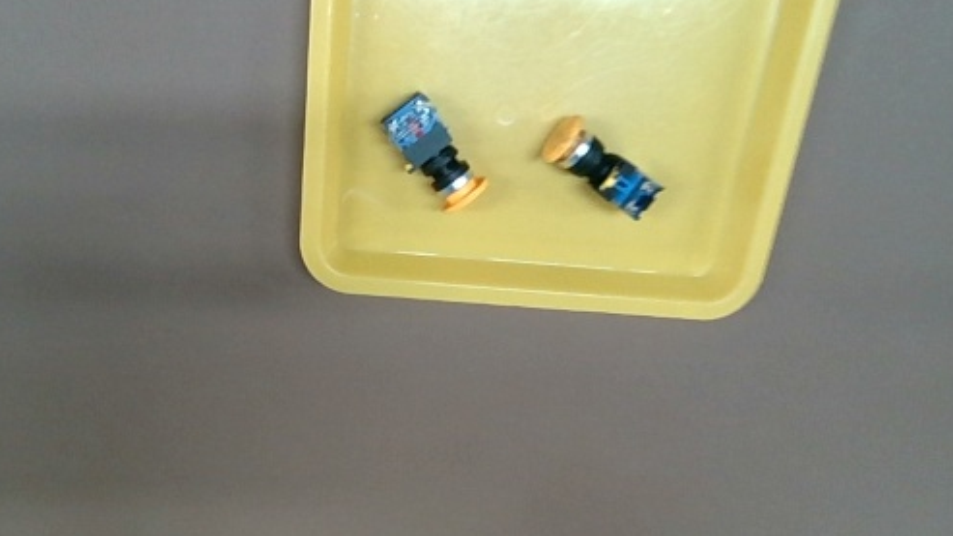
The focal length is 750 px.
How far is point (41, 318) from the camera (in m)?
0.566
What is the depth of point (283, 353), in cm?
57.8
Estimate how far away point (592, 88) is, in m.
0.511
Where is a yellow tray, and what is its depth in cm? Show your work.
Pixel: (665, 26)
Edge pixels: (309, 81), (801, 130)
Span in pixels = sqrt((801 - 309)^2 + (130 - 81)^2) = 494 px
Real span ≈ 33.2 cm
Distance = focal length * real span / span in pixels = 750 * 33.2 / 494 = 50.4 cm
